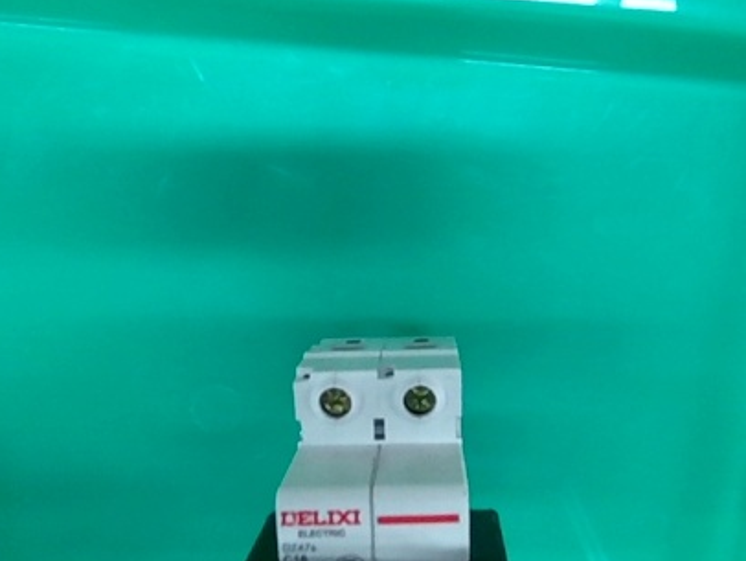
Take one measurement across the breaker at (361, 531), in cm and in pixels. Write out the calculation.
Real span ≈ 3.6 cm
Edges: (278, 533), (469, 529)
Span in pixels = √((469 - 278)² + (533 - 529)²) = 191 px
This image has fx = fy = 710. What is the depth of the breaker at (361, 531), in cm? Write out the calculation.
Distance from the camera = focal length · real span / span in pixels = 710 · 3.6 / 191 = 13.4 cm
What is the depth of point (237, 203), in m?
0.199
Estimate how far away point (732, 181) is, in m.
0.202
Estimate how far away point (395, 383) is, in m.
0.152
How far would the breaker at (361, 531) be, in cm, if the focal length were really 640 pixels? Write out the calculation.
Distance from the camera = focal length · real span / span in pixels = 640 · 3.6 / 191 = 12.1 cm
